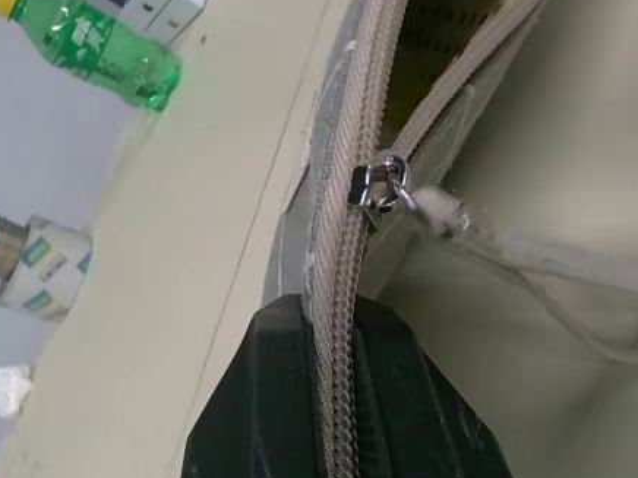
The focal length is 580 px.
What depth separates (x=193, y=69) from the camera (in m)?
0.466

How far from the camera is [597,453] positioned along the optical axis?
106 millimetres

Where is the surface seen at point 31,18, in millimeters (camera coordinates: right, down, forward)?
(-223, -173, 435)

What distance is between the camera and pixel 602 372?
0.369ft

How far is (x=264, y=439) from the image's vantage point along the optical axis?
2.39 inches

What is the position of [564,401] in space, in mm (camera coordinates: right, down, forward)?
(47, 32, 115)

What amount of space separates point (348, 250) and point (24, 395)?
522 mm

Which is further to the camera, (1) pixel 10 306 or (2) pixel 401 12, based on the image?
(1) pixel 10 306

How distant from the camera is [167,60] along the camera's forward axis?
48.8 centimetres

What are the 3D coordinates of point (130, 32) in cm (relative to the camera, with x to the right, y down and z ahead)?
(-15.5, -17.1, 47.1)

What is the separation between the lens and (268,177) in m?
0.279

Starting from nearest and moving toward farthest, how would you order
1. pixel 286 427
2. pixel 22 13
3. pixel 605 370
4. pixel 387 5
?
1. pixel 286 427
2. pixel 387 5
3. pixel 605 370
4. pixel 22 13

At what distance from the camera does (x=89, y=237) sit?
523 millimetres

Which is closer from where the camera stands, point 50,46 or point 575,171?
point 575,171

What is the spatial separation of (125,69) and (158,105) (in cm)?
4.1

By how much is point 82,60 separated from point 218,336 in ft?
1.001

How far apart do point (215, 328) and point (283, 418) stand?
0.671 feet

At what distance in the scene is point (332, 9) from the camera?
0.959 ft

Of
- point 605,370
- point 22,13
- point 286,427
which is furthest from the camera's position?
point 22,13

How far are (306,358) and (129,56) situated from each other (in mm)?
455

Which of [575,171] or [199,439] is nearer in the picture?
[199,439]

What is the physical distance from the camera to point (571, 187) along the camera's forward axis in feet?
0.433
